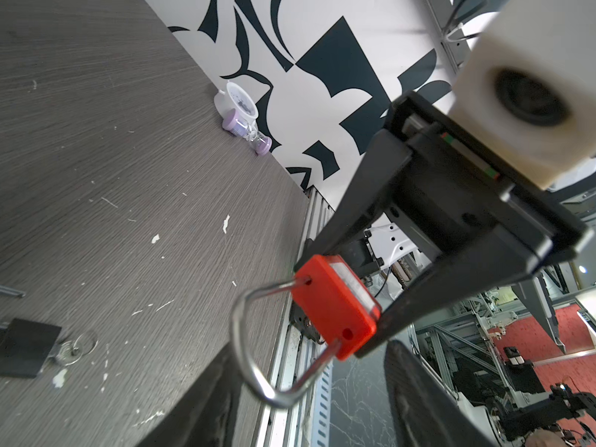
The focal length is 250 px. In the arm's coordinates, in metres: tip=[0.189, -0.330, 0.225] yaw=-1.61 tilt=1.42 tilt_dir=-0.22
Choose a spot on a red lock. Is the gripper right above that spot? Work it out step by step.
Red lock: at (333, 298)
Going straight down, the gripper lands at: (309, 358)
Offset right in the image ≈ 0.002 m
Offset up in the image ≈ 0.019 m
Image right, in the arm's axes = (cos(yaw), sin(yaw)) = (cos(-1.61), sin(-1.61)) = (-0.039, -0.999)
Image up, in the arm's axes = (-sin(yaw), cos(yaw)) = (0.999, -0.039)
Move = offset right × image right + offset up × image up = 0.002 × (-0.039, -0.999) + 0.019 × (0.999, -0.039) = (0.019, -0.003) m
Target = tip + move = (0.189, -0.330) + (0.019, -0.003) = (0.208, -0.333) m
Distance to move = √(0.019² + (-0.003)²) = 0.019 m
Lined up (within 0.02 m)? 0.019 < 0.02, so yes
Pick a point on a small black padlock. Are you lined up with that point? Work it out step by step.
Small black padlock: at (18, 357)
Going straight down, the gripper lands at: (309, 358)
Offset right in the image ≈ -0.069 m
Offset up in the image ≈ 0.033 m
Image right, in the arm's axes = (cos(yaw), sin(yaw)) = (cos(-1.61), sin(-1.61)) = (-0.039, -0.999)
Image up, in the arm's axes = (-sin(yaw), cos(yaw)) = (0.999, -0.039)
Move = offset right × image right + offset up × image up = -0.069 × (-0.039, -0.999) + 0.033 × (0.999, -0.039) = (0.036, 0.068) m
Target = tip + move = (0.189, -0.330) + (0.036, 0.068) = (0.225, -0.262) m
Distance to move = √(0.036² + 0.068²) = 0.077 m
Lined up (within 0.02 m)? 0.077 ≥ 0.02, so no
